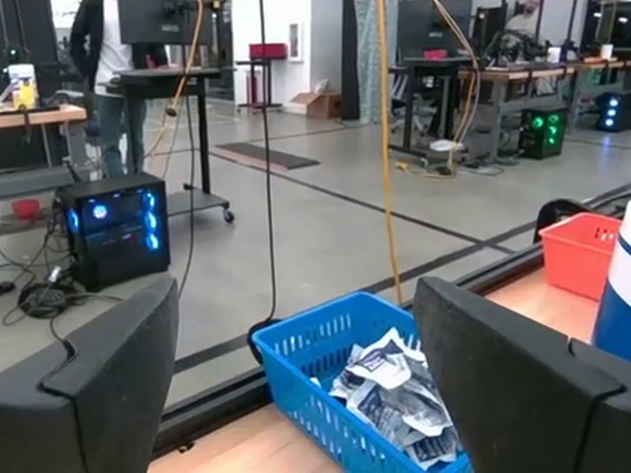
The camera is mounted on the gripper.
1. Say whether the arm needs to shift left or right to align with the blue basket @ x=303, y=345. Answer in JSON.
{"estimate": "right"}
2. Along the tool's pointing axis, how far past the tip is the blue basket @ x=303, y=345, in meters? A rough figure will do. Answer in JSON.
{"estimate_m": 0.20}
